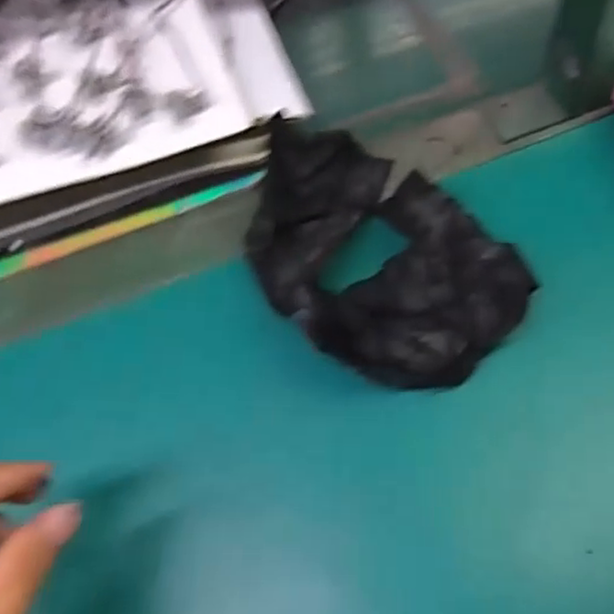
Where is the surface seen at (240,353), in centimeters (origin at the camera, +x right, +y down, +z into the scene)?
(-4.1, 2.9, 43.6)

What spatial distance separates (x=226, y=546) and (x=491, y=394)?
7.35 inches

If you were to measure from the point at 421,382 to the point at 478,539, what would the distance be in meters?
0.11

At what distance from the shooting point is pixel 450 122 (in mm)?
478

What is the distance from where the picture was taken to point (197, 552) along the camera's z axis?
415 mm

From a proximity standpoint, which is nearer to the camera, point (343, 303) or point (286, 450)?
point (343, 303)

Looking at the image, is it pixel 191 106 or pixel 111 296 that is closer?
pixel 191 106

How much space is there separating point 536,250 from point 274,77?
214 mm

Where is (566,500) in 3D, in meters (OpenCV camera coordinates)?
(0.158, 0.117, 0.404)

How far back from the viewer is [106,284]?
0.46 m

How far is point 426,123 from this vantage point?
478 millimetres

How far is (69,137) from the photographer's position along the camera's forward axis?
41.3cm

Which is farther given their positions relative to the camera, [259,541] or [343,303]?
[259,541]

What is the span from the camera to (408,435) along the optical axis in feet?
1.45

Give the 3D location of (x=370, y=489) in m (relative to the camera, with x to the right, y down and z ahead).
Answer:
(0.041, 0.115, 0.436)

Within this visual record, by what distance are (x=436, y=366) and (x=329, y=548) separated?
132 mm

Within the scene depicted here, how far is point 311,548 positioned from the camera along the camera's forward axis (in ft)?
1.40

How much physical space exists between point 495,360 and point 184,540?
218 mm

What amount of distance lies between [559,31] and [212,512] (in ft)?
1.26

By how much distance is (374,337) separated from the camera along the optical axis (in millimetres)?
387

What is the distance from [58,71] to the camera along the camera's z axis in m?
0.43
